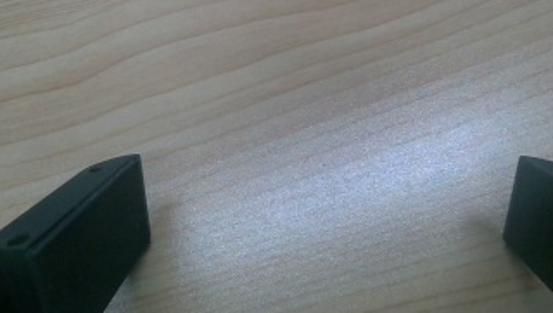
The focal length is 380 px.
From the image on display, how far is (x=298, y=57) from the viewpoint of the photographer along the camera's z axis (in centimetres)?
12.4

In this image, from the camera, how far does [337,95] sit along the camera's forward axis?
118 mm

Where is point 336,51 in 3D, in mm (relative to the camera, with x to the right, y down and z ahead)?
(20, -36, 125)

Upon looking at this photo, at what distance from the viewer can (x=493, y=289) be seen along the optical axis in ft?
0.304

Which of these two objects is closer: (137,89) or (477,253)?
(477,253)

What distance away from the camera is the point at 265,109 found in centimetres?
11.7

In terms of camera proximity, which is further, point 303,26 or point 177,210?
point 303,26

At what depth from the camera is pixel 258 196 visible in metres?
0.105

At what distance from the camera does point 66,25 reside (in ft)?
0.442

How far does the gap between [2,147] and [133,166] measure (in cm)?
6.0

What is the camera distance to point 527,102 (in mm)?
114

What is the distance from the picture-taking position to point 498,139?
0.109 meters

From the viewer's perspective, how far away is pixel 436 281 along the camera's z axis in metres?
0.094

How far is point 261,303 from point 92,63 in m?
0.095

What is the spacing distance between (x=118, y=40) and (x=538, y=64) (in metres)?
0.143

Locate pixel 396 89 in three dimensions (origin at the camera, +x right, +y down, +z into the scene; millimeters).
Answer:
(38, -22, 118)

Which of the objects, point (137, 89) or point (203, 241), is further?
point (137, 89)

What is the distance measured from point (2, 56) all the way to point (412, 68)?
0.452 ft

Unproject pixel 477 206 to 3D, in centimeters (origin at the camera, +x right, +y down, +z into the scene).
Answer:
(5.6, 1.4, 10.1)

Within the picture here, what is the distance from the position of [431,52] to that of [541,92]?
37mm
